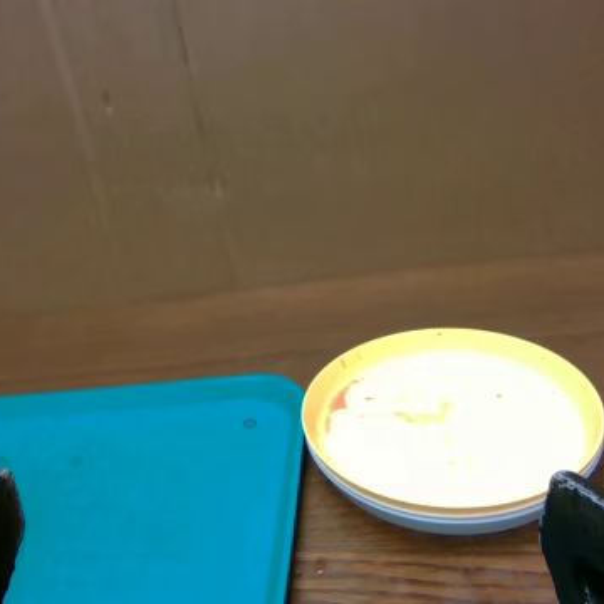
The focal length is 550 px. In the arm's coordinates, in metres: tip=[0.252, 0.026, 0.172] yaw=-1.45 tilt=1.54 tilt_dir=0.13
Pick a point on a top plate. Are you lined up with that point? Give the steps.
Top plate: pixel (455, 418)
Spot straight below the gripper: below the image
Offset right in the image ≈ 0.088 m
Offset up in the image ≈ 0.223 m
Image right, in the arm's axes = (cos(yaw), sin(yaw)) = (cos(-1.45), sin(-1.45)) = (0.121, -0.993)
Image up, in the arm's axes = (-sin(yaw), cos(yaw)) = (0.993, 0.121)
Move = offset right * image right + offset up * image up = 0.088 * (0.121, -0.993) + 0.223 * (0.993, 0.121) = (0.232, -0.060) m
New position = tip + move = (0.252, 0.026) + (0.232, -0.060) = (0.484, -0.034) m
Length of the move = sqrt(0.232^2 + (-0.060)^2) = 0.240 m
Lined up (within 0.02 m)? 0.240 >= 0.02, so no
